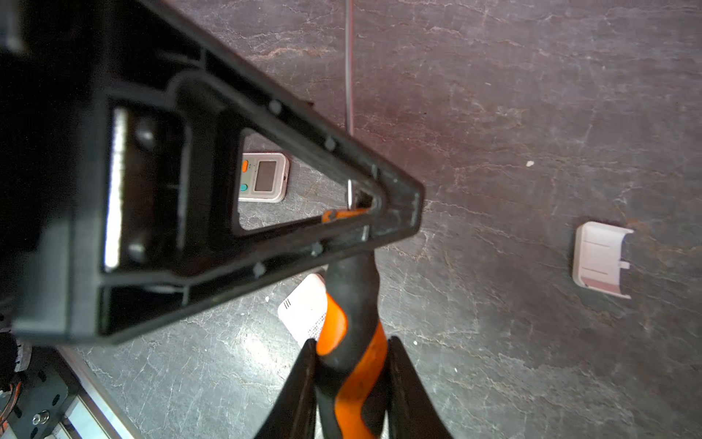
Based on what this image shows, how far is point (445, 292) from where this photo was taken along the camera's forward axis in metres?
0.24

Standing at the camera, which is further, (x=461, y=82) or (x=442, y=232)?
(x=461, y=82)

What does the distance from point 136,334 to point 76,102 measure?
0.04 meters

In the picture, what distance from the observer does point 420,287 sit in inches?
9.49

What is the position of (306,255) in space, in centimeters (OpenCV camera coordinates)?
(-1.1, 1.1, 7.0)

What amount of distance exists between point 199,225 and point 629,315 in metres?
0.32

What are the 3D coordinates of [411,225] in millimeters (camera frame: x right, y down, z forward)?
(20, 4, 77)

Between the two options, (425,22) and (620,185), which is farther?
(425,22)

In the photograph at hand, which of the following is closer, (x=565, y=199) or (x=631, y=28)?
(x=565, y=199)

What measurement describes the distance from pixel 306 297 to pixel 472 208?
0.610 ft

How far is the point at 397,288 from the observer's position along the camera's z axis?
0.802 ft

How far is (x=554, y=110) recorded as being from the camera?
0.26m

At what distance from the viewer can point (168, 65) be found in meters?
0.05

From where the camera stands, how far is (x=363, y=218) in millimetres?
74

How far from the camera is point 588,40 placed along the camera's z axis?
0.27m

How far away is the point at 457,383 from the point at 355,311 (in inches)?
8.02

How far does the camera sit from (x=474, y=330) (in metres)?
0.22

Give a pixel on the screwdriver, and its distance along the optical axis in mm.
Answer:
(351,300), 75 mm
